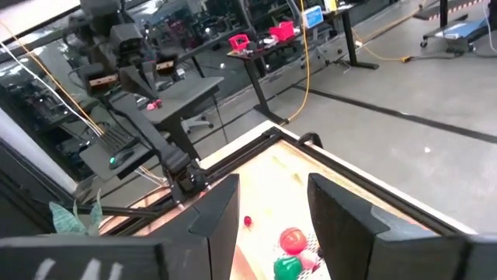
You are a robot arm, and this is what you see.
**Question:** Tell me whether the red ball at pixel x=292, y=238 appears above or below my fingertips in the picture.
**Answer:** Below

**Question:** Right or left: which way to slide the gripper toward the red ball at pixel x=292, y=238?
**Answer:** Right

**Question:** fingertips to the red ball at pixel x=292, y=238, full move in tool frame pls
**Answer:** 6.7 centimeters to the right, then 31.0 centimeters down, then 31.4 centimeters forward

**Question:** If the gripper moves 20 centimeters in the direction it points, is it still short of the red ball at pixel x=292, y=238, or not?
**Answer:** Yep

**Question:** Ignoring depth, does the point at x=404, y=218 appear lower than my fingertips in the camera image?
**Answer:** Yep

